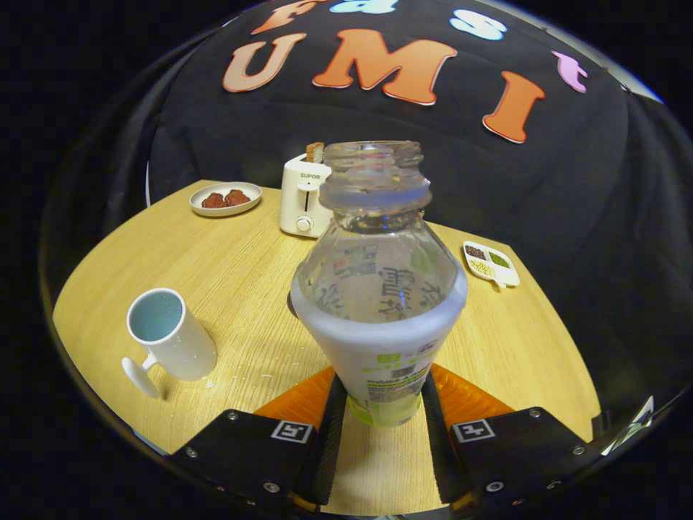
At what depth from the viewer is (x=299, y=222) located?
0.435m

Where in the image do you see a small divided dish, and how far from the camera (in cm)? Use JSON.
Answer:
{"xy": [493, 263], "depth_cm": 48.3}

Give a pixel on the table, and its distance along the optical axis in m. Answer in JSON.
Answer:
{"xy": [250, 261], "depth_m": 0.395}

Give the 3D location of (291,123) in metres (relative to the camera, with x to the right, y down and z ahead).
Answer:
(-0.191, -0.480, 0.603)

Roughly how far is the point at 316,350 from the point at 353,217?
0.795ft

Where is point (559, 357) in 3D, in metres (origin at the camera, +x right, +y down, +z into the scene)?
(0.384, 0.209, 0.264)

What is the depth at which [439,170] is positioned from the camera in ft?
1.932

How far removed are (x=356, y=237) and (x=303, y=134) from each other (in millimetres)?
713

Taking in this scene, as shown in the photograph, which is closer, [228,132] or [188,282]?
[188,282]

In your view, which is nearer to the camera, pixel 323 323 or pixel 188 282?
pixel 323 323

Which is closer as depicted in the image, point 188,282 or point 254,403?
point 254,403

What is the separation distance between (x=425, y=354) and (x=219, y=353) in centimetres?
26.3

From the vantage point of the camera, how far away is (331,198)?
6.7 centimetres

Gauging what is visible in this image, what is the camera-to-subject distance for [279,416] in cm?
8.3

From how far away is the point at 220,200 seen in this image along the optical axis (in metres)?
0.546

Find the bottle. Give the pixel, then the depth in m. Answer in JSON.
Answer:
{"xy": [379, 289], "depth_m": 0.066}

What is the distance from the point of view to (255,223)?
1.658ft

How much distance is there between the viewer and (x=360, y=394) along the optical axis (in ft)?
0.328

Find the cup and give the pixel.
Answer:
[170,336]

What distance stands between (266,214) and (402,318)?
1.802ft

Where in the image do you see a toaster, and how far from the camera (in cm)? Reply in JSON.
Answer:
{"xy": [304, 198], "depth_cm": 40.5}

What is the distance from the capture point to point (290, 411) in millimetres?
88
